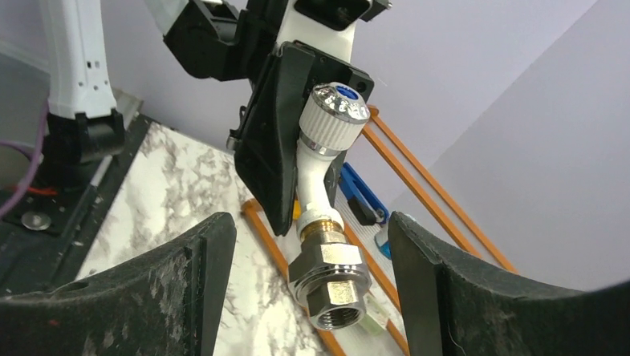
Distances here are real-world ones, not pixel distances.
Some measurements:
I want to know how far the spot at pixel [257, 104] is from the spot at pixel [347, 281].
Somewhere around 14.3 centimetres.
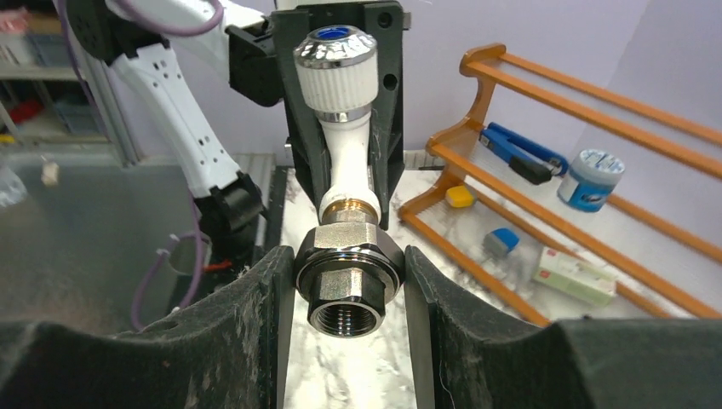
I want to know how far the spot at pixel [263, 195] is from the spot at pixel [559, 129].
Somewhere around 71.2 centimetres.
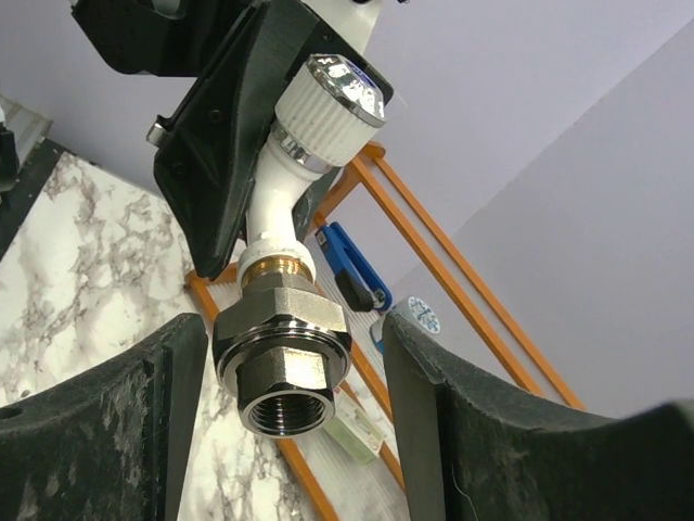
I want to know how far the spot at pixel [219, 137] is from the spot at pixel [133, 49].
Somewhere around 14.0 centimetres.
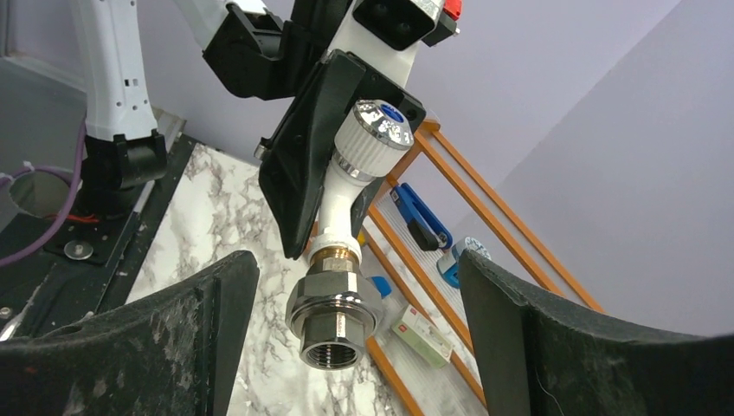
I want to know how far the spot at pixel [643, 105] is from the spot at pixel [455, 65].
Somewhere around 38.0 centimetres.
